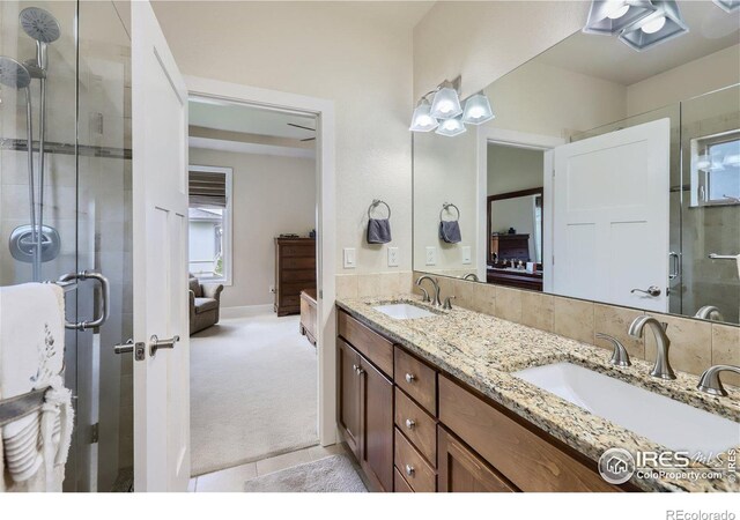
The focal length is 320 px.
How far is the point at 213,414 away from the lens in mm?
2340

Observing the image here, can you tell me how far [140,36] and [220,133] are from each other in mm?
4162

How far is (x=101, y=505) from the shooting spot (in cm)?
69

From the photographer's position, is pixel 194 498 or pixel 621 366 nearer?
pixel 194 498

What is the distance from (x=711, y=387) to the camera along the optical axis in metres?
0.77

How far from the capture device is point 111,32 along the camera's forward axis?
1.55m

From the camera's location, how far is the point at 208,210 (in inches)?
213

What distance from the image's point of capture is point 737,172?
2.75ft

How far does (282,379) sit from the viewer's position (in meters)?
2.94

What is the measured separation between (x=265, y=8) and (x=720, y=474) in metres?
2.57

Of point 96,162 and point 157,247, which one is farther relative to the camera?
point 96,162

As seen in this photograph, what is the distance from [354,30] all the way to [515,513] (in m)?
2.51

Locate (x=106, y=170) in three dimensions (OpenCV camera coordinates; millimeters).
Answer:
(-1254, -427, 1504)

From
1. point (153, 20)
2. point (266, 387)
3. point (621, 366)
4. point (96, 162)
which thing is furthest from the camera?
point (266, 387)

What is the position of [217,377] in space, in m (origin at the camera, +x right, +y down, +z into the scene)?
(-1.43, 1.10, 2.96)

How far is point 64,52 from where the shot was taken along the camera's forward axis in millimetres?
1339

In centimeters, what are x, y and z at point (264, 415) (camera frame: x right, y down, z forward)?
(-78, 115, 233)

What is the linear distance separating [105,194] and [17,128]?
1.20ft

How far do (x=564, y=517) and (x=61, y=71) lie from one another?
2.23 metres

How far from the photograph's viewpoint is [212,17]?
1760 millimetres

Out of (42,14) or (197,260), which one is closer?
(42,14)

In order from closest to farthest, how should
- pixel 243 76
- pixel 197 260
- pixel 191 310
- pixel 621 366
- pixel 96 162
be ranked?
pixel 621 366, pixel 96 162, pixel 243 76, pixel 191 310, pixel 197 260

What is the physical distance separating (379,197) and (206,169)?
168 inches
